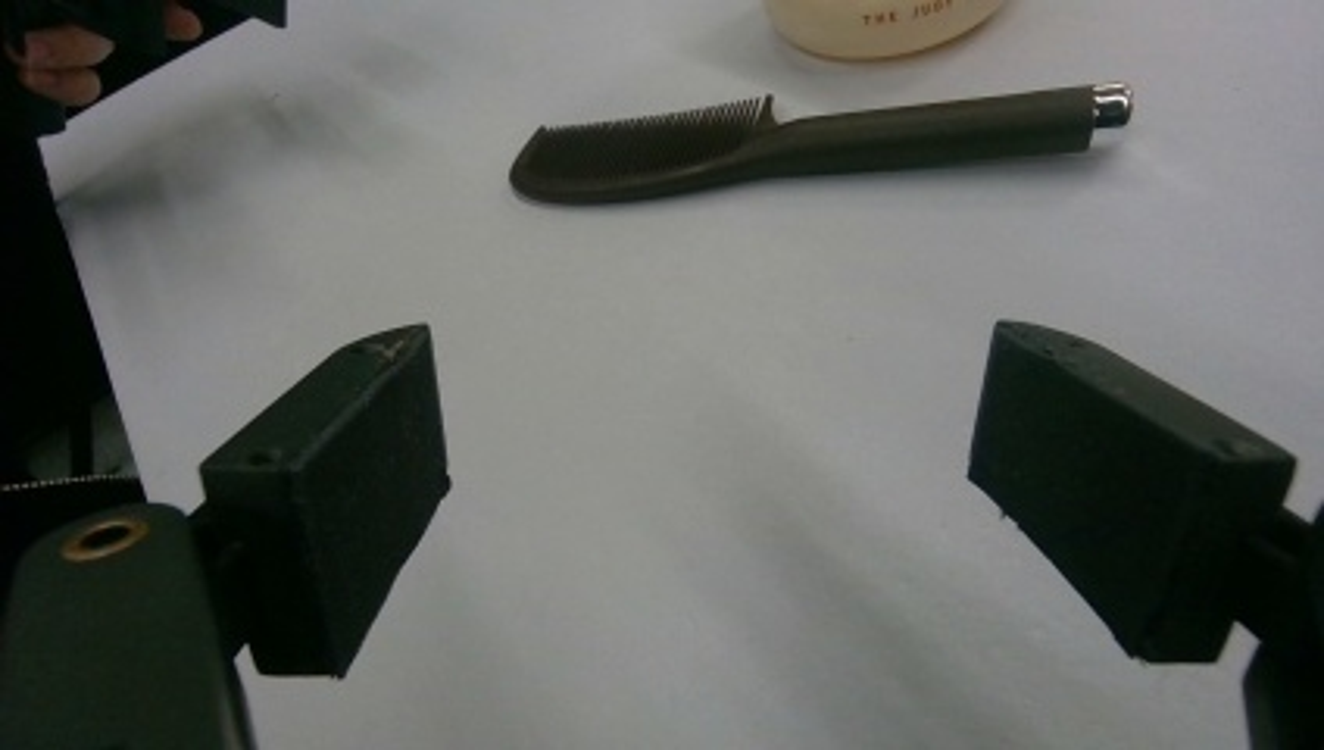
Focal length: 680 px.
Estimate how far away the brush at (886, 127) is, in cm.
23.3
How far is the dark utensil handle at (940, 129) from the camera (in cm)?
21.9
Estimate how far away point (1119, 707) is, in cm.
12.3
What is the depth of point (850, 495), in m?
0.162
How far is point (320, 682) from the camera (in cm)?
17.0
